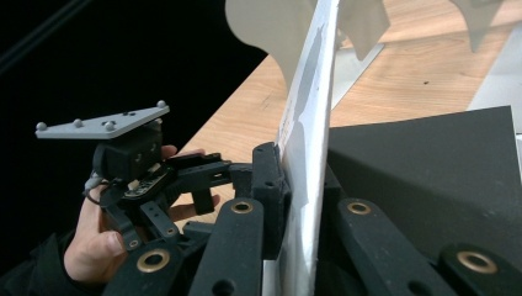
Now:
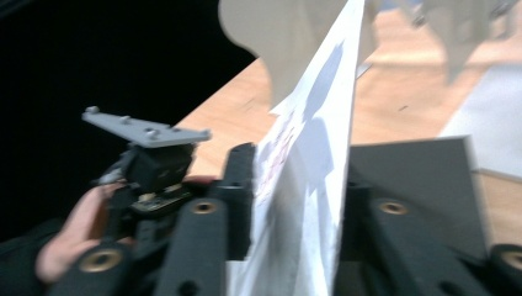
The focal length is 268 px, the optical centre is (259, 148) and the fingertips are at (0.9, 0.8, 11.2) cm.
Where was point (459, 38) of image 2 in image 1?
[477, 2]
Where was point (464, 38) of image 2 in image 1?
[483, 1]
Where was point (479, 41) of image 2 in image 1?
[500, 1]
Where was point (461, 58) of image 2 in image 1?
[482, 22]
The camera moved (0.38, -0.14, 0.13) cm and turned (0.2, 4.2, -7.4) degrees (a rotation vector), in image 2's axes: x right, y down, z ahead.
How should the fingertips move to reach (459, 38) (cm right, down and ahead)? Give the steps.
In image 1: (477, 2)
Lens distortion: small
Without the rotation = (477, 2) rotated by (-0.2, -4.2, 7.4) degrees = (461, 38)
Parallax in x = 461 - 459 = 2 px, too small to triangulate
Depth ≈ 23.1 cm
Right of the camera ≈ 17.4 cm
Down from the camera ≈ -9.6 cm
Offset = (right, down, depth) - fingertips = (17.4, -9.6, 23.1) - (0.9, 0.8, 11.2) = (16.5, -10.4, 11.9) cm
Between the fingers? no
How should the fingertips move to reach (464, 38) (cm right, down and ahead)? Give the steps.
In image 1: (483, 1)
Lens distortion: small
Without the rotation = (483, 1) rotated by (-0.2, -4.2, 7.4) degrees = (467, 38)
Parallax in x = 467 - 464 = 3 px, too small to triangulate
Depth ≈ 23.7 cm
Right of the camera ≈ 18.3 cm
Down from the camera ≈ -9.8 cm
Offset = (right, down, depth) - fingertips = (18.3, -9.8, 23.7) - (0.9, 0.8, 11.2) = (17.4, -10.6, 12.5) cm
Between the fingers? no
